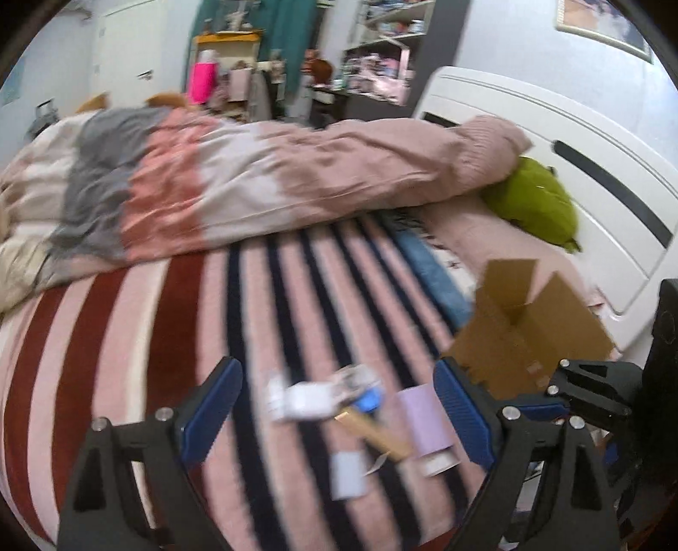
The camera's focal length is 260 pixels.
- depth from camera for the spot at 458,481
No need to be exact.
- 0.21 m
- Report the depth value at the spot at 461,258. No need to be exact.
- 0.57 m
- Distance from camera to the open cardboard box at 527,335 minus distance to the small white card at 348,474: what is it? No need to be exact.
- 0.11 m
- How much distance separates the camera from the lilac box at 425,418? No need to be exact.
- 0.25 m
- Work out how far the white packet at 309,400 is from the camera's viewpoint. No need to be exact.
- 0.26 m
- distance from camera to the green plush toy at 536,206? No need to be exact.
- 0.55 m
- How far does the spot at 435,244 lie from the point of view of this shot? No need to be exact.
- 0.61 m
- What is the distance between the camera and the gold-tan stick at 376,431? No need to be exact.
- 0.25 m
